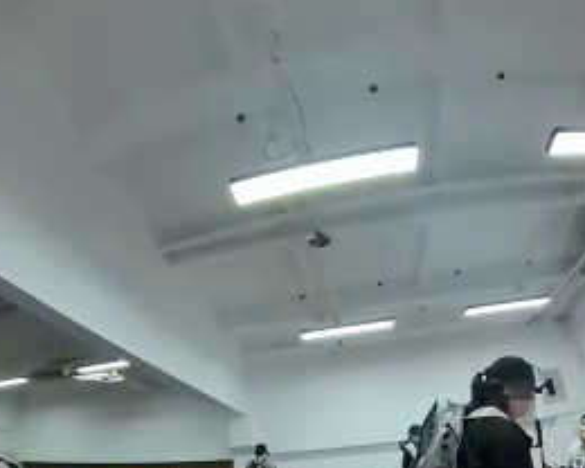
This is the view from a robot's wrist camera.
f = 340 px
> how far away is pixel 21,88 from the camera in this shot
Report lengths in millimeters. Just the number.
2075
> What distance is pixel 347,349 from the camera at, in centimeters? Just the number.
533.1
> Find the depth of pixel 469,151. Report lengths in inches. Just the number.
127.7
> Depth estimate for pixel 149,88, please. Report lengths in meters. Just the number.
2.581
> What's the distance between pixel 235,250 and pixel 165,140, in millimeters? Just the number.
1324
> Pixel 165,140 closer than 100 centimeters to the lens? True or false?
false
